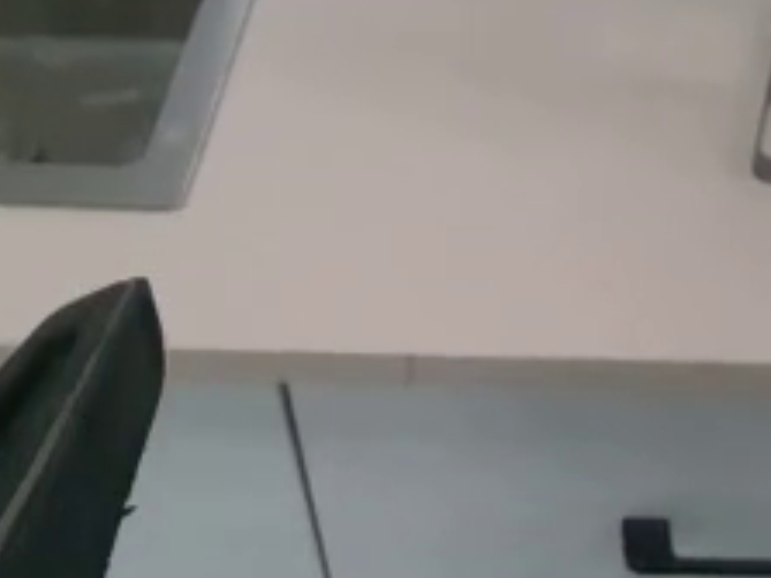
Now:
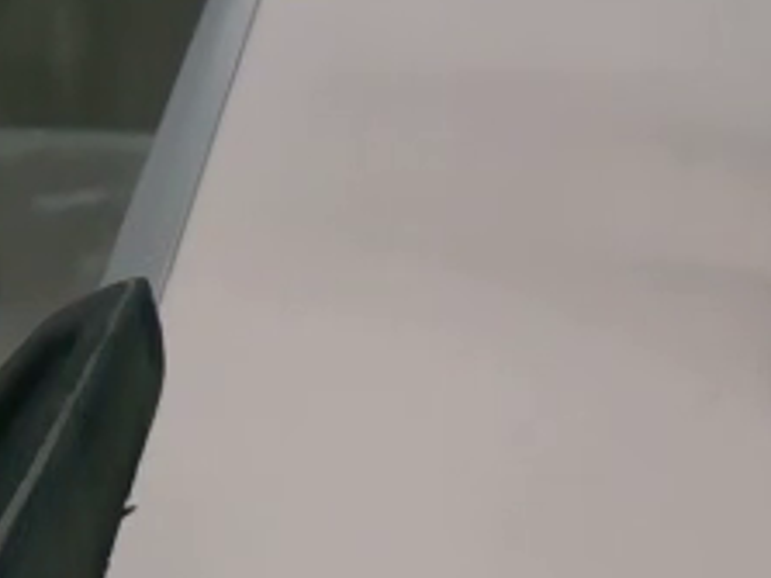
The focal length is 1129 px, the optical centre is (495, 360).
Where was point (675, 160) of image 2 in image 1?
[644, 7]
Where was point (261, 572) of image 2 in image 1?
[307, 283]
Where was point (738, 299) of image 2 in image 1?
[695, 103]
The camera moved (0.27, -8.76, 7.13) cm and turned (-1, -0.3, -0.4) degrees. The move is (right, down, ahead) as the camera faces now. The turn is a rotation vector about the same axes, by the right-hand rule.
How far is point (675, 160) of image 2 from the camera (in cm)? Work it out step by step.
In image 1: (644, 7)
Lens distortion: small
With the camera's turn undone = (644, 7) rotated by (1, 0.3, 0.4) degrees = (653, -14)
Parallax in y = -14 - 160 = -174 px
Pixels from centre = -14 - 360 = -374 px
Depth = (focal length * move down - pixels from centre * move ahead) / parallax = (1129 * (-8.76) - (-374) * 7.13) / (-174) = (-9890.04 - (-2666.62)) / (-174) = -7223.42 / (-174) = 41.5 cm
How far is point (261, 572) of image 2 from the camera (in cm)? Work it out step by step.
In image 1: (307, 283)
Lens distortion: small
With the camera's turn undone = (307, 283) rotated by (1, 0.3, 0.4) degrees = (313, 262)
Parallax in y = 262 - 572 = -310 px
Pixels from centre = 262 - 360 = -98 px
Depth = (focal length * move down - pixels from centre * move ahead) / parallax = (1129 * (-8.76) - (-98) * 7.13) / (-310) = (-9890.04 - (-698.74)) / (-310) = -9191.3 / (-310) = 29.6 cm
